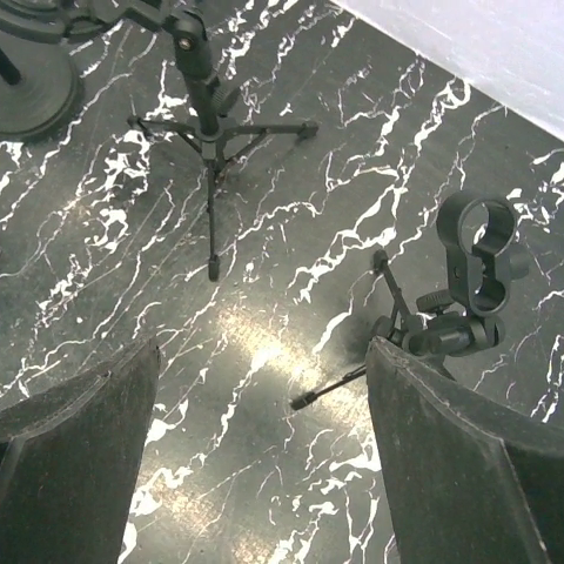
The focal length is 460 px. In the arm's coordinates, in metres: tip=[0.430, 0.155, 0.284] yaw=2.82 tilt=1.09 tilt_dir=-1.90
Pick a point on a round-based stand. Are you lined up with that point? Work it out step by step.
Round-based stand: pixel (27, 111)
Going straight down, the gripper lands at: (263, 376)
Gap right in the image ≈ -0.227 m
Gap up in the image ≈ 0.250 m
Image right, in the arm's axes = (cos(yaw), sin(yaw)) = (cos(2.82), sin(2.82)) = (-0.949, 0.316)
Image up, in the arm's axes = (-sin(yaw), cos(yaw)) = (-0.316, -0.949)
Move = gap right · image right + gap up · image up = -0.227 · (-0.949, 0.316) + 0.250 · (-0.316, -0.949) = (0.136, -0.309) m
Goal = tip + move = (0.430, 0.155) + (0.136, -0.309) = (0.566, -0.154) m
Distance to move = √(0.136² + (-0.309)²) = 0.338 m
Lined up (within 0.02 m)? 0.338 ≥ 0.02, so no
